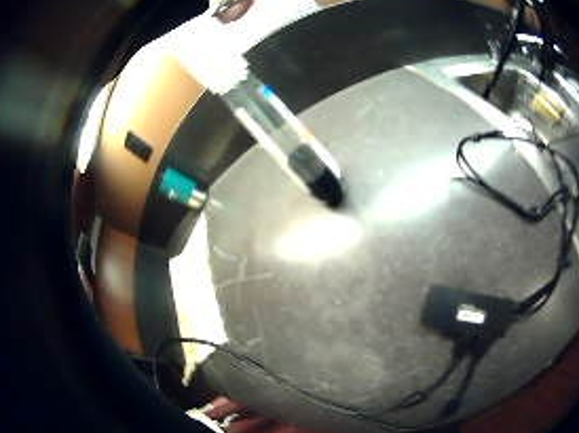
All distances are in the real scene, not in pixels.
What's the as-the-crow-flies distance from the spot at pixel [330, 273] to the spot at pixel [419, 127]? No need to be exact.
Answer: I get 24 centimetres.
Tell me the distance between the camera and the spot at pixel [383, 148]. No need to be exact.
Answer: It's about 19 centimetres away.
How far into the scene is the spot at pixel [341, 254], counting from the camera? No need to be exact.
Answer: Around 18 centimetres.
What distance is the spot at pixel [345, 267] from the camera at? No need to be exact.
Answer: About 17 centimetres.
Tell me how far into the scene the spot at pixel [324, 262] sits, measured from the camera. No need to be exact.
Answer: Depth: 19 centimetres.
Checking: how far is the spot at pixel [419, 127] from my camera right now? No need to be exact.
Answer: Close to 16 centimetres.
